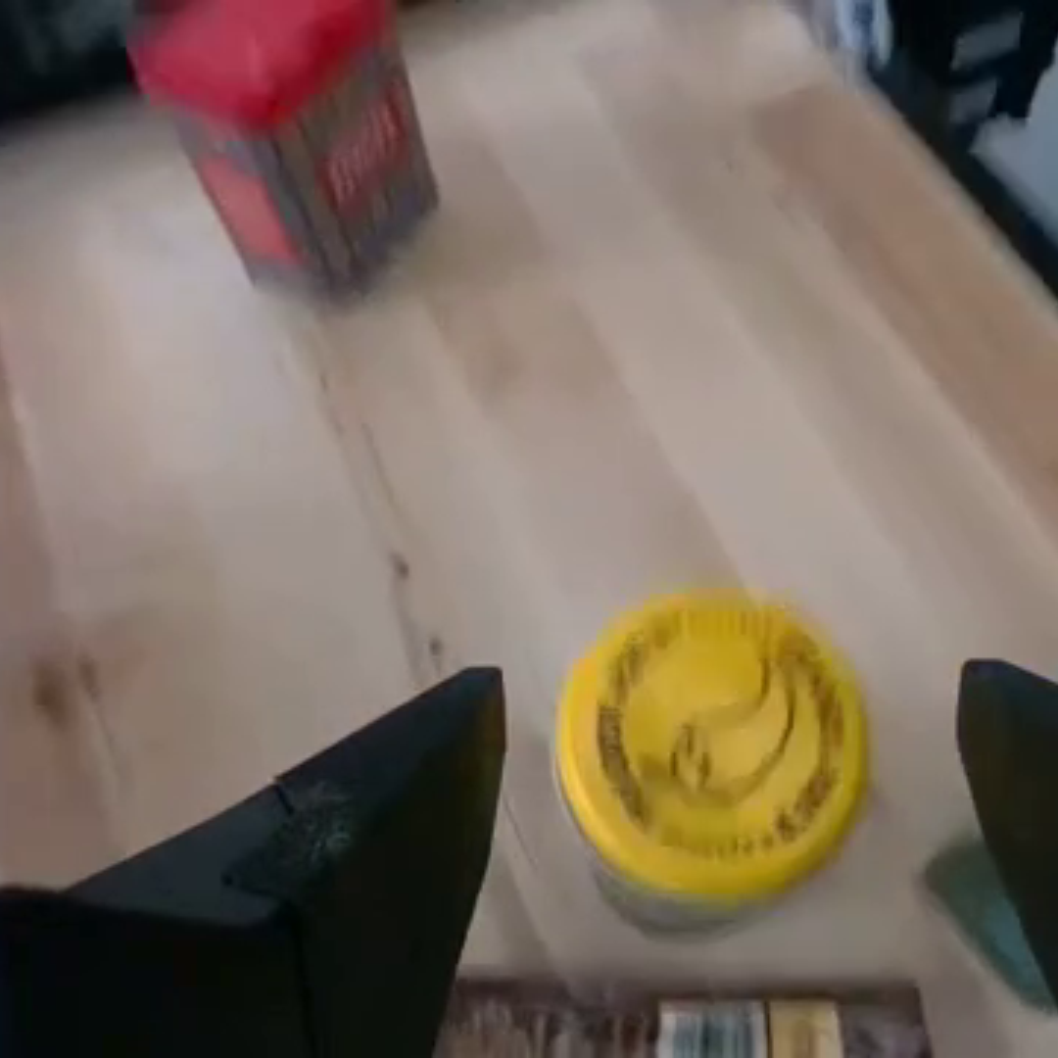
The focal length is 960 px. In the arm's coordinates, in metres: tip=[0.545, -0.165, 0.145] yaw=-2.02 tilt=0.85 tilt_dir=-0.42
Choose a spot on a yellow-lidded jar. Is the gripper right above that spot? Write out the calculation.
Yellow-lidded jar: pixel (712, 739)
Where the gripper would land: (726, 800)
Offset right in the image ≈ -0.003 m
Offset up in the image ≈ 0.010 m
Image right, in the arm's axes = (cos(yaw), sin(yaw)) = (cos(-2.02), sin(-2.02)) = (-0.434, -0.901)
Image up, in the arm's axes = (-sin(yaw), cos(yaw)) = (0.901, -0.434)
Move = offset right * image right + offset up * image up = -0.003 * (-0.434, -0.901) + 0.010 * (0.901, -0.434) = (0.010, -0.002) m
Target = tip + move = (0.545, -0.165) + (0.010, -0.002) = (0.555, -0.167) m
Distance to move = sqrt(0.010^2 + (-0.002)^2) = 0.010 m
Lined up (within 0.02 m)? 0.010 < 0.02, so yes
